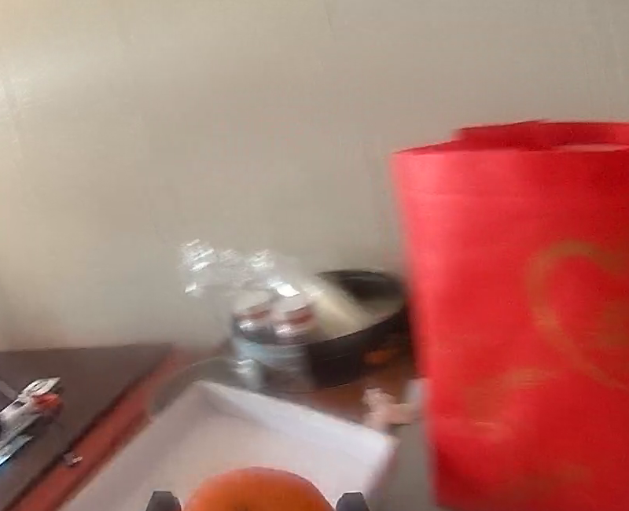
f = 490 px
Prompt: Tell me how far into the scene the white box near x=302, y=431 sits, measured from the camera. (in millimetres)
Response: roughly 436 millimetres

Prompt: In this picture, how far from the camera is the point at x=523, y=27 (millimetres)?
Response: roughly 594 millimetres

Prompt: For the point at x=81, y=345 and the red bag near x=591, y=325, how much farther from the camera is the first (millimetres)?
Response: roughly 949 millimetres

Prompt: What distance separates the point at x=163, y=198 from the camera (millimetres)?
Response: roughly 917 millimetres

